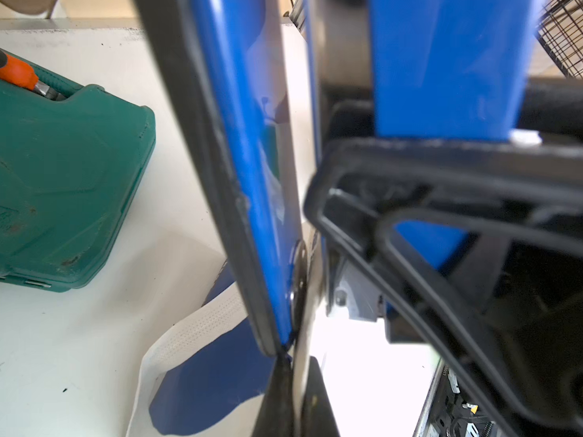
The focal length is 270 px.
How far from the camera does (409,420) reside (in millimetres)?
385

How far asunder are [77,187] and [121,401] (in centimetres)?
18.2

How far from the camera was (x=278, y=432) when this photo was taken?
2.47 inches

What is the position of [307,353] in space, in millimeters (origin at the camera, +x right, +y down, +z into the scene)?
(5, 41, 85)

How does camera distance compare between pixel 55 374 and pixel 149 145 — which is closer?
pixel 55 374

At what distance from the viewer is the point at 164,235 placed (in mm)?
310

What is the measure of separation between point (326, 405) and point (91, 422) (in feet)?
0.859

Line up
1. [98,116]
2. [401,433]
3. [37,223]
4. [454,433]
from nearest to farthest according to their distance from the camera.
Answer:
[37,223] → [98,116] → [401,433] → [454,433]

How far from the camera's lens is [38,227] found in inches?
8.35

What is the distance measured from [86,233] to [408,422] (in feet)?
1.529

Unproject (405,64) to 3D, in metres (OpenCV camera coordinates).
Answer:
(0.020, -0.025, 0.045)

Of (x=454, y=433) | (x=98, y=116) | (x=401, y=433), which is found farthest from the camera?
(x=454, y=433)

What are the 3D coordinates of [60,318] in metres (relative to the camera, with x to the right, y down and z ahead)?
(-0.206, 0.084, 0.240)

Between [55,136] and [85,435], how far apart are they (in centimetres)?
24.1

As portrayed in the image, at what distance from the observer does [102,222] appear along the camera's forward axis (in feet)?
0.775

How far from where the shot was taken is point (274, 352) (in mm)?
88

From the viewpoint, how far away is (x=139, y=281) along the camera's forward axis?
0.920ft

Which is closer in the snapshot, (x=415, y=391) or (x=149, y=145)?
(x=149, y=145)

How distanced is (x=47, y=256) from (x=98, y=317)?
0.075m

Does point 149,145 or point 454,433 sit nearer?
point 149,145

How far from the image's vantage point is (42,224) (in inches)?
8.44

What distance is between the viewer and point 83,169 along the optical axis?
243mm

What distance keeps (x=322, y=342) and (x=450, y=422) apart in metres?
0.478
